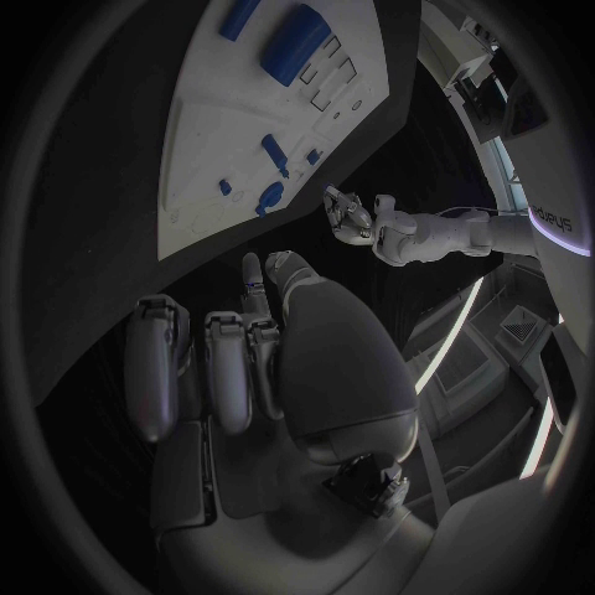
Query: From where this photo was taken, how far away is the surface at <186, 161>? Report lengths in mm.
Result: 120
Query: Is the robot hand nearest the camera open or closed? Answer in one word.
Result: Open
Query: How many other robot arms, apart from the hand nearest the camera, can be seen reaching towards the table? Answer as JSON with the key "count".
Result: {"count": 1}
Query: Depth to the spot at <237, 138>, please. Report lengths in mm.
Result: 142
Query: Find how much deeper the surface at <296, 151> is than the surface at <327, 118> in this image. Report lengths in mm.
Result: 42
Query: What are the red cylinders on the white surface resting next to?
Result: The cylinders are blue, not red; they're by black outlines.
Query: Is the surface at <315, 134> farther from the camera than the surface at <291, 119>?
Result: yes
